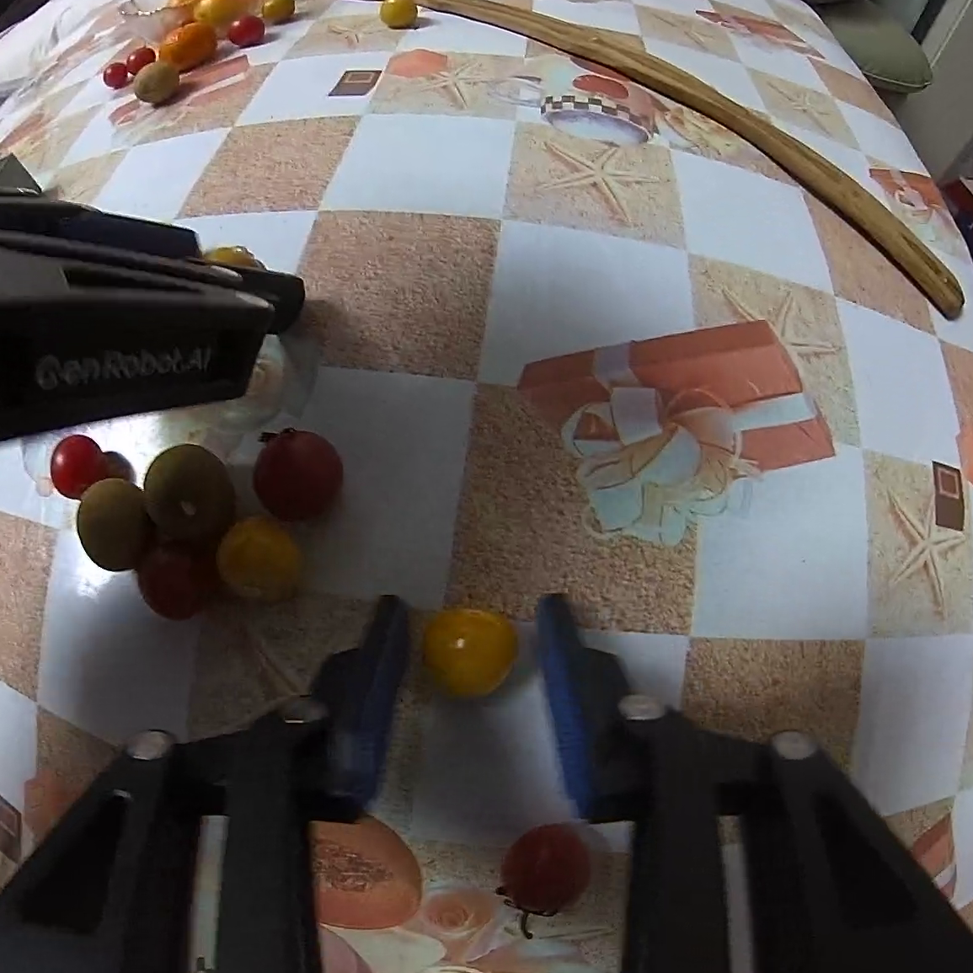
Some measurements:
To switch this shot from landscape to portrait, suppose you rotate it a quarter turn to the right, clockwise. Would the glossy yellow tomato @ <470, 649> then sit below or above the tan round fruit @ <114, 528>? Below
Which way should a wrist camera swing, left or right, to re-center its view from the glossy yellow tomato @ <470, 649> to the bright yellow fruit @ <259, 562>? Left
To centre the tan round fruit @ <114, 528> by extending the frame, which side should I extend, left or right? Left
If this photo were mirrored horizontally, which would appear on the left, the red tomato @ <77, 459> or the bright yellow fruit @ <259, 562>? The bright yellow fruit
